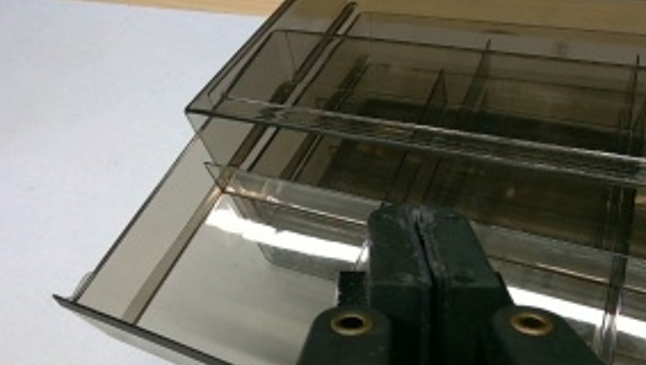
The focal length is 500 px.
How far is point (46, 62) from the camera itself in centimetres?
45.9

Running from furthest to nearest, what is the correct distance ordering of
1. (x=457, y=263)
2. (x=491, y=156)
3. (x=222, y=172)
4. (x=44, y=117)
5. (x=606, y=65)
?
1. (x=44, y=117)
2. (x=606, y=65)
3. (x=222, y=172)
4. (x=491, y=156)
5. (x=457, y=263)

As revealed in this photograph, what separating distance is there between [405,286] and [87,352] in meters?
0.224

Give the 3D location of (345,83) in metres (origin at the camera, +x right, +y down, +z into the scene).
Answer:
(0.013, -0.052, 0.267)

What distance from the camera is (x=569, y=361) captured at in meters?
0.059

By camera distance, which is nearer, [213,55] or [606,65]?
[606,65]

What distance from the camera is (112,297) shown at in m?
0.159

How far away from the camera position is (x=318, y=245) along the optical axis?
0.741 ft

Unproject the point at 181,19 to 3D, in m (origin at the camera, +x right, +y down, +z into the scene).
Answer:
(-0.123, -0.143, 0.461)

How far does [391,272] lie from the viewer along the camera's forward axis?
0.081 meters

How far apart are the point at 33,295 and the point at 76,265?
2.6 cm

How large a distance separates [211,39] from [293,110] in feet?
0.928

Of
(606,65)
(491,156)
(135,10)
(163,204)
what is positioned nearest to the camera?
(491,156)

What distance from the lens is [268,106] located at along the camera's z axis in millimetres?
176

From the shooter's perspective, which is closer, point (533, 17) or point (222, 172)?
point (222, 172)

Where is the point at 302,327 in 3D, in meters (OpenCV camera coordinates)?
(-0.009, 0.068, 0.231)

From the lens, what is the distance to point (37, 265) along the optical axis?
0.972 ft

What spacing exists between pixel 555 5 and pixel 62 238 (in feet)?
0.969

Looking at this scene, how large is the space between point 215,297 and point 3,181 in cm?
20.1

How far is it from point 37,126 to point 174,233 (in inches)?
10.82

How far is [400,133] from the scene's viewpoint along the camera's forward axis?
0.155 meters

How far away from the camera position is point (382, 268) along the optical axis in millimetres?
82

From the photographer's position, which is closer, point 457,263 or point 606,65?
point 457,263
